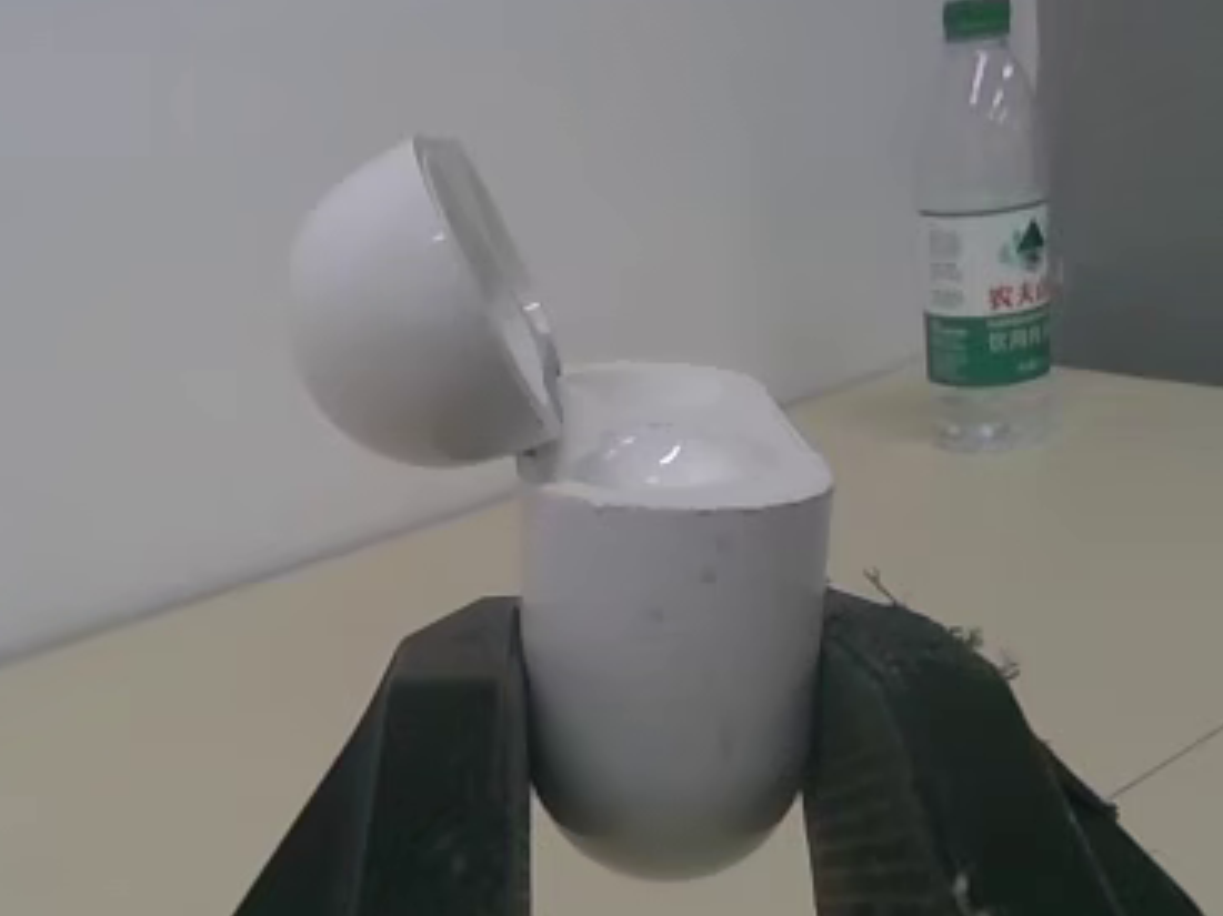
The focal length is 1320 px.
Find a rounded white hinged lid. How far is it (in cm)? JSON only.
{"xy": [428, 354], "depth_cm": 7.7}
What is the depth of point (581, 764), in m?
0.085
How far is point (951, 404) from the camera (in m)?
0.698
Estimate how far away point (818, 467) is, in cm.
8.5
